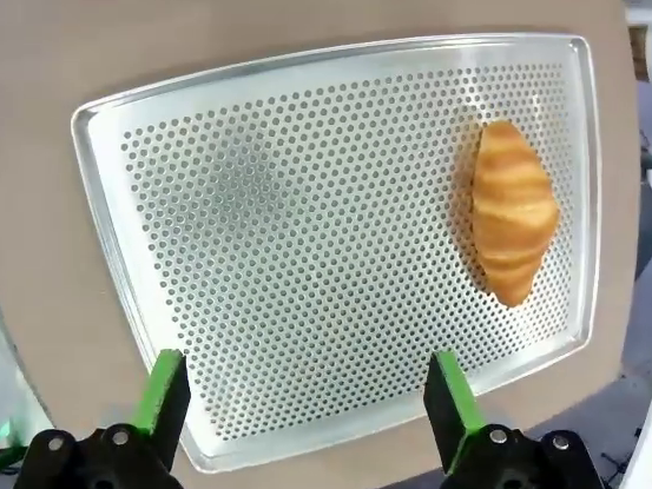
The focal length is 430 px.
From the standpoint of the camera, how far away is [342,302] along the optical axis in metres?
0.32

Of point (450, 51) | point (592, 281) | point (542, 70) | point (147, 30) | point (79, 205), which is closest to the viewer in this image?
point (147, 30)

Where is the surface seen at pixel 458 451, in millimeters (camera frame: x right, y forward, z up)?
(35, 100, -55)

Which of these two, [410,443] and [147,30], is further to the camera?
[410,443]

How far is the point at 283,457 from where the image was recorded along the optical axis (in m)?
0.34

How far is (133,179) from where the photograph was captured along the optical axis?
0.853 feet

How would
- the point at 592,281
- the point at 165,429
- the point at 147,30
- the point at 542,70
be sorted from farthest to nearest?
the point at 592,281, the point at 542,70, the point at 147,30, the point at 165,429

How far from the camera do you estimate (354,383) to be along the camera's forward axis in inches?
13.39

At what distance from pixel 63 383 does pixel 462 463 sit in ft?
1.06

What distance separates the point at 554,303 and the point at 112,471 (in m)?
0.40

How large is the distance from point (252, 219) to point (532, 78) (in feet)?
0.81

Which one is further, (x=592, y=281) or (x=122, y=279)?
(x=592, y=281)

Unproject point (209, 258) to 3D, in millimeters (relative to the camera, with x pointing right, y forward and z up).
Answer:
(-80, 286, -10)

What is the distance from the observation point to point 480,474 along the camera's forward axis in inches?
3.21

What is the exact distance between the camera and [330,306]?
1.037 feet

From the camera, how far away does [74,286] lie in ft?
0.89

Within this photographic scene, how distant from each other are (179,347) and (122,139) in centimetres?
15.5

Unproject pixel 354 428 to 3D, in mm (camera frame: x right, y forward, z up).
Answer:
(26, 349, -160)

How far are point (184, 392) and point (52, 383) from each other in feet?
0.82

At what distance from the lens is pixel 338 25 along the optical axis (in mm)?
261

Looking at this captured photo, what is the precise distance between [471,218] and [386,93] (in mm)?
118

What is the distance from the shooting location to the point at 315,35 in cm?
26.1

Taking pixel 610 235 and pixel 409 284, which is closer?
pixel 409 284
